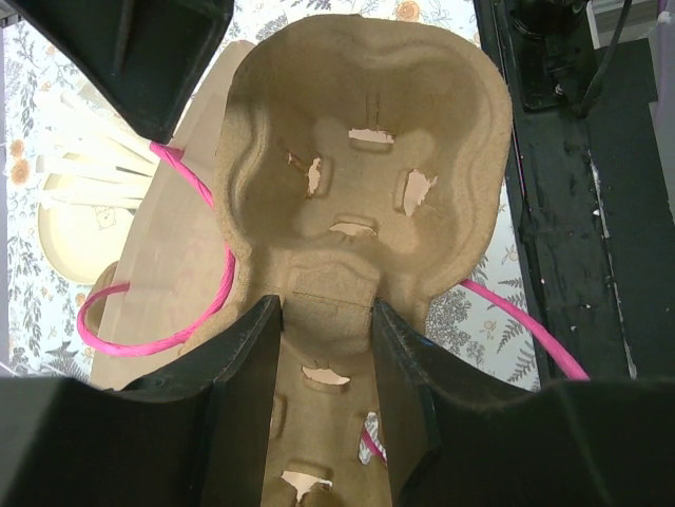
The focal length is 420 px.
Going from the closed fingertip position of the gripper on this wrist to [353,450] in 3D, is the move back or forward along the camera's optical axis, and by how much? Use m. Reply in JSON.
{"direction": "forward", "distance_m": 0.024}

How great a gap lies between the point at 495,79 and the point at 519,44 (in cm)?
35.2

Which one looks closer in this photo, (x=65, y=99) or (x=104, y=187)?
(x=65, y=99)

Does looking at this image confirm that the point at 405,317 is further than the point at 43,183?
No

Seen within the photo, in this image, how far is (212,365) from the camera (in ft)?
0.276

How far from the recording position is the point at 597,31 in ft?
1.334

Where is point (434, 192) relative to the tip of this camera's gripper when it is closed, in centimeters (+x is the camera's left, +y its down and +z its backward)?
(-4.3, -4.3, -1.4)

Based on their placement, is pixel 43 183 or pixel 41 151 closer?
pixel 43 183

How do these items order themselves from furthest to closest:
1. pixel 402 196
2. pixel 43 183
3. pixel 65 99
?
1. pixel 43 183
2. pixel 65 99
3. pixel 402 196

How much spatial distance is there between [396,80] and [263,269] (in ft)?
0.288

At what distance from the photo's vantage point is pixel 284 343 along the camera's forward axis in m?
0.158

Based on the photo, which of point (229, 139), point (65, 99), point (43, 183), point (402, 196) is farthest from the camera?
point (43, 183)

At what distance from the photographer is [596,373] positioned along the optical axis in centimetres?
38.1

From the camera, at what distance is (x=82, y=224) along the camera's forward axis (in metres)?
0.570

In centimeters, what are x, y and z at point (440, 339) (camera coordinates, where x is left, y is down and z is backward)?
(-11.4, 8.4, -42.4)

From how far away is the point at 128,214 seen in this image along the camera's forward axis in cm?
54.9

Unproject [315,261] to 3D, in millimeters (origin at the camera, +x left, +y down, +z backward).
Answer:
(5, 1, -147)

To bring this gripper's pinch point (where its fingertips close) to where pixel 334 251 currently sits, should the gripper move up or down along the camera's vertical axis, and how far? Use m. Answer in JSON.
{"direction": "up", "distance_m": 0.020}

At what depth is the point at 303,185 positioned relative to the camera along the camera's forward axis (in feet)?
0.602

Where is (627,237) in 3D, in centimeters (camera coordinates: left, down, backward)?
(-27.9, -1.9, -38.3)

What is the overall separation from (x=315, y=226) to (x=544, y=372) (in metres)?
0.323

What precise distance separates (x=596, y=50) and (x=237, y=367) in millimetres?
481

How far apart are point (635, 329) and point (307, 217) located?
0.356 m

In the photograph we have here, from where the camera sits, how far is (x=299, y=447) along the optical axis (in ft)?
0.566

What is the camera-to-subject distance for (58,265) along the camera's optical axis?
0.561 metres

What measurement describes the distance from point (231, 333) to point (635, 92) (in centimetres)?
46.3

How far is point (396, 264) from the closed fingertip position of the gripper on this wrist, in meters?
0.032
